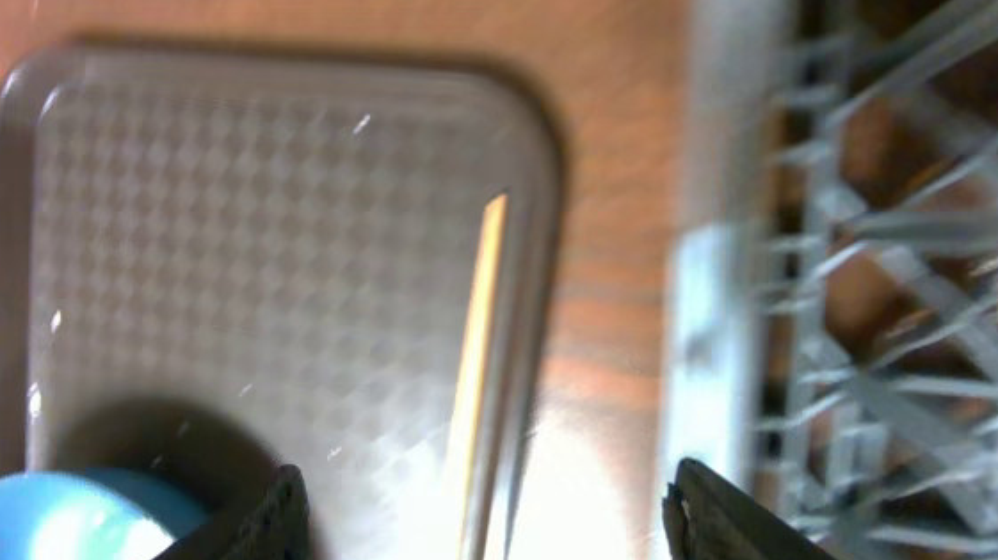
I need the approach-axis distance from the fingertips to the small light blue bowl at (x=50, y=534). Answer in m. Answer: 0.162
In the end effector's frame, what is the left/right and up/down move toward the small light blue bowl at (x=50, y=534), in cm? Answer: left by 24.0, down by 17.9
